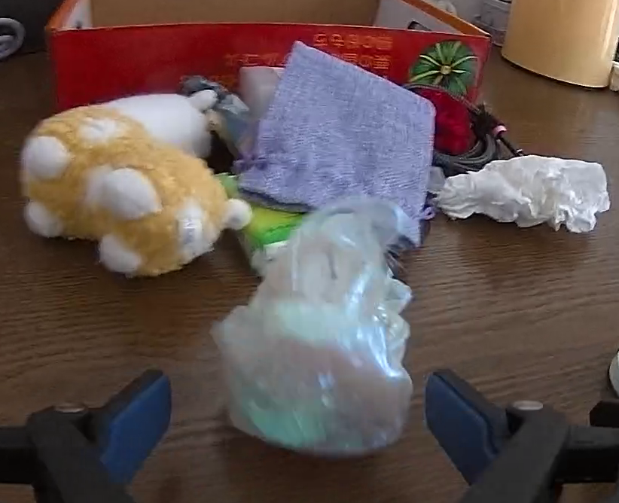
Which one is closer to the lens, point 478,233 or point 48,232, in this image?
Point 48,232.
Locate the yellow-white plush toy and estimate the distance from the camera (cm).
122,189, 20.2 centimetres
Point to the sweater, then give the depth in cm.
Not in this picture.
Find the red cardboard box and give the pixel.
265,61
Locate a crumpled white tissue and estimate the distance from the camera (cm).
525,189, 28.6 centimetres
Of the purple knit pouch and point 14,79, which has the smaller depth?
The purple knit pouch.
